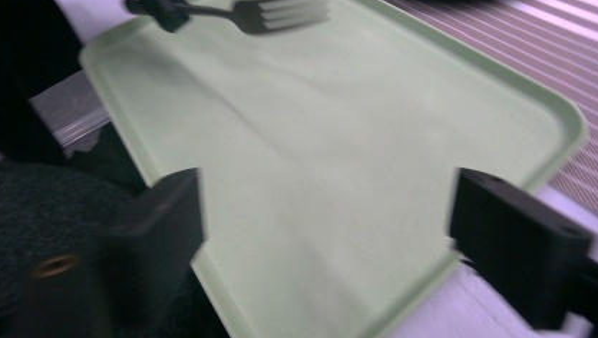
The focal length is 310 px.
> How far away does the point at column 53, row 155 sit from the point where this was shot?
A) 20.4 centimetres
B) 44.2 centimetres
B) 44.2 centimetres
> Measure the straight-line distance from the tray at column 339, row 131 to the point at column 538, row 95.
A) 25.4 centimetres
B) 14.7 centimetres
B) 14.7 centimetres
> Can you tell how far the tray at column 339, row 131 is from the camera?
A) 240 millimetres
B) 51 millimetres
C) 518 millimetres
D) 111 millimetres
A) 240 millimetres
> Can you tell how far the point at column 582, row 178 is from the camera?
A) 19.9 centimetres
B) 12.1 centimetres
A) 19.9 centimetres
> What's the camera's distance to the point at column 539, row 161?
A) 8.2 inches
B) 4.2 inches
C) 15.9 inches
A) 8.2 inches
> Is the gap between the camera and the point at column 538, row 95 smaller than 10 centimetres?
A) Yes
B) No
B) No
